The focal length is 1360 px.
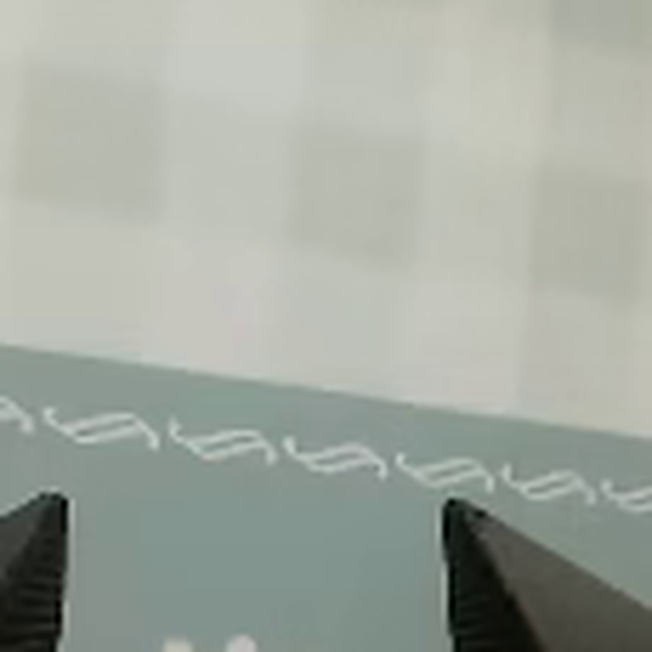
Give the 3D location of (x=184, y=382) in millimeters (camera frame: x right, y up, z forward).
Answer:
(-40, -16, 382)

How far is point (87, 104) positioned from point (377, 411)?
121mm

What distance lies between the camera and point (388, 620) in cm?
40.1

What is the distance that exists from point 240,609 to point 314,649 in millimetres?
25

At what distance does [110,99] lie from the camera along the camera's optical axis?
376 millimetres

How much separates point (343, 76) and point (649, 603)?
7.49 inches

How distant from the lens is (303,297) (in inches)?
15.53

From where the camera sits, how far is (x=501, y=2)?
1.375 feet

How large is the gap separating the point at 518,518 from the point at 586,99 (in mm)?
132

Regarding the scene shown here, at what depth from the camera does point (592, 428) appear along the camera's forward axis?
0.43 m

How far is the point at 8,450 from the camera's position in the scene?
1.195 feet

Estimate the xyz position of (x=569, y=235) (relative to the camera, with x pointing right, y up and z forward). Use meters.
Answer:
(0.075, 0.028, 0.426)

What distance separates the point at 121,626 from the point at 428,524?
96 mm

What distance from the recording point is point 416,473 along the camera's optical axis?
406mm

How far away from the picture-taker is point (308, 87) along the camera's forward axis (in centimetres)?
39.7

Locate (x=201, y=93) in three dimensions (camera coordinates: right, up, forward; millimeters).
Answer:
(-35, 66, 385)

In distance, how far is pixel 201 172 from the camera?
38.5 centimetres

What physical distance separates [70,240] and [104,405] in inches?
1.82
